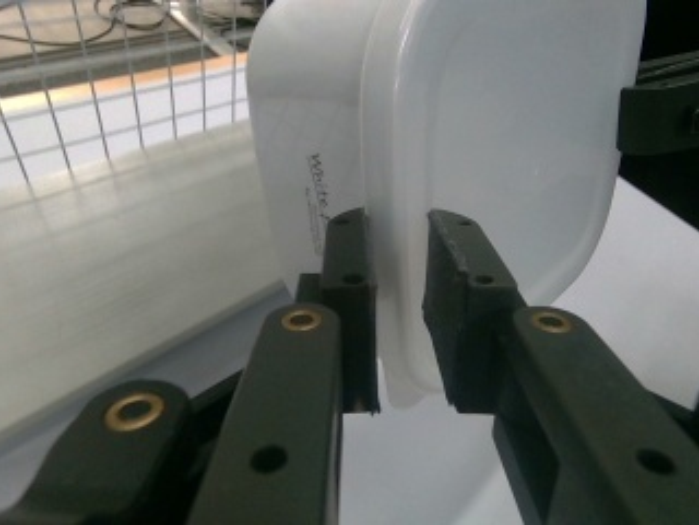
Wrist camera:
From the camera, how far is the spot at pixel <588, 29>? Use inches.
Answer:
about 5.7in
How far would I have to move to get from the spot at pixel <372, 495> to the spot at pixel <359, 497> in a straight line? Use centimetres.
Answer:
about 0.7cm
